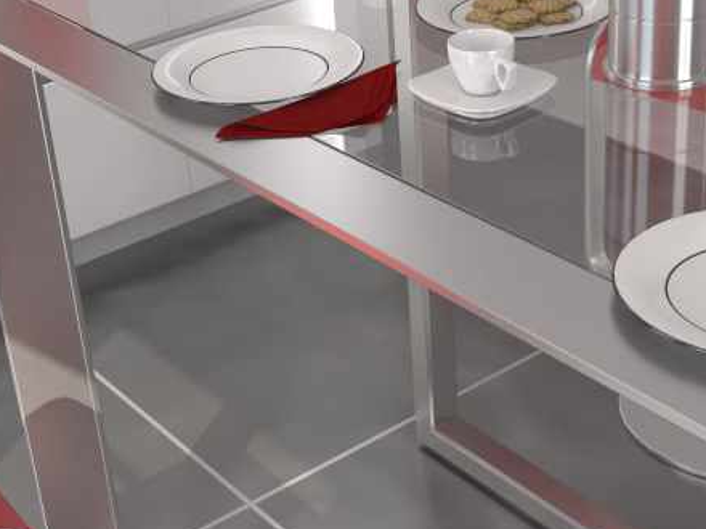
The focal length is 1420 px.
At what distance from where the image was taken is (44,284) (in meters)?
1.90

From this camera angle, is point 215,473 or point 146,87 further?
point 215,473

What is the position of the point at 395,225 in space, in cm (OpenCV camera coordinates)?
(3, -3, 114)

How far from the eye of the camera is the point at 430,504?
240 cm

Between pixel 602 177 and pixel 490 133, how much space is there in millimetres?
131

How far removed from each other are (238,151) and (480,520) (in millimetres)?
1234

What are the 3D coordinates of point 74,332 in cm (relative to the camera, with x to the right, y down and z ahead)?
(-38, 9, 194)

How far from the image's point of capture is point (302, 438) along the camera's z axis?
101 inches

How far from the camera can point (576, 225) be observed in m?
1.12

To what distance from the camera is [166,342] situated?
9.48 feet

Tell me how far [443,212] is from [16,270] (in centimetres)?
90

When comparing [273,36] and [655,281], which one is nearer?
[655,281]

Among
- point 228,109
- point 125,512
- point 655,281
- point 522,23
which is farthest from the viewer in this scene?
point 125,512

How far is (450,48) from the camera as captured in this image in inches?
51.9

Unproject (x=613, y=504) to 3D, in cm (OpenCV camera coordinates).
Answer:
(43, 39, 237)

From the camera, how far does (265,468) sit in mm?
2505

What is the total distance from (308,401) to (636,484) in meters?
0.63

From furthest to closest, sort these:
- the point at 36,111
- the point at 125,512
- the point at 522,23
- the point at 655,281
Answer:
the point at 125,512, the point at 36,111, the point at 522,23, the point at 655,281

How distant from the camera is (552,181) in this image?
1183 millimetres

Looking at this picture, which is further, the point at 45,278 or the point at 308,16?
the point at 45,278

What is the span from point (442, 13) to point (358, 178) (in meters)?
0.39

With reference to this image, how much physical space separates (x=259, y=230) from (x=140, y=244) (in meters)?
0.28

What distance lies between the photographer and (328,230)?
1148 mm
